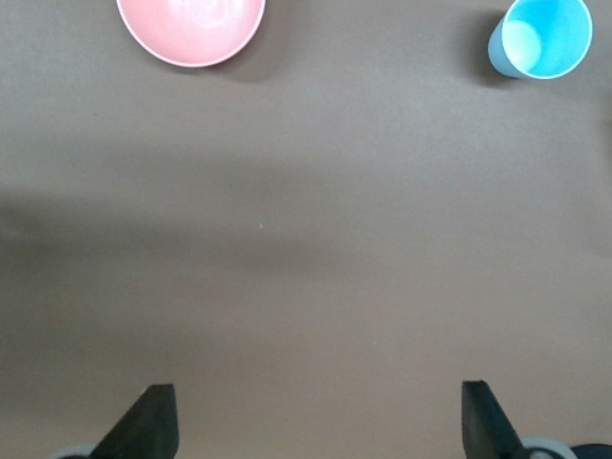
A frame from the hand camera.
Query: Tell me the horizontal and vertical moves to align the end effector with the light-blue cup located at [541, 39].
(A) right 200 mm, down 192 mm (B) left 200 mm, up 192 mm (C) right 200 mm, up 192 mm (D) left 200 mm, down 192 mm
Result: (C) right 200 mm, up 192 mm
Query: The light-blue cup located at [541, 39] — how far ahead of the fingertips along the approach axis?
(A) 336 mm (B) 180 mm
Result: (A) 336 mm
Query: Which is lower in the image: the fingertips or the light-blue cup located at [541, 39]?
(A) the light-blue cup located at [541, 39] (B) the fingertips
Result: (B) the fingertips
